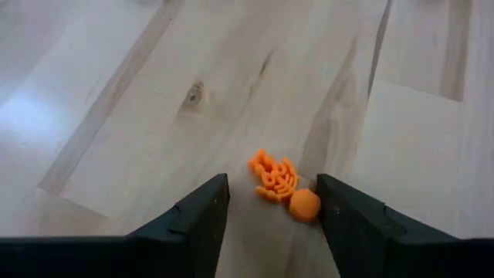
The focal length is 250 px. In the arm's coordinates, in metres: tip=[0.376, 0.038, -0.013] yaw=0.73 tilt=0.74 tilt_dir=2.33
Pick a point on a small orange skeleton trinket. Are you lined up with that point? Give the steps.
Small orange skeleton trinket: at (279, 183)
Spot straight below the gripper: (272, 184)
Gap right in the image ≈ 0.002 m
Gap up in the image ≈ -0.001 m
Image right, in the arm's axes = (cos(yaw), sin(yaw)) = (cos(0.73), sin(0.73)) = (0.745, 0.667)
Image up, in the arm's axes = (-sin(yaw), cos(yaw)) = (-0.667, 0.745)
Move = gap right * image right + gap up * image up = 0.002 * (0.745, 0.667) + (-0.001) * (-0.667, 0.745) = (0.002, 0.001) m
Target = tip + move = (0.376, 0.038) + (0.002, 0.001) = (0.378, 0.039) m
Distance to move = sqrt(0.002^2 + 0.001^2) = 0.002 m
Lined up (within 0.02 m)? 0.002 < 0.02, so yes
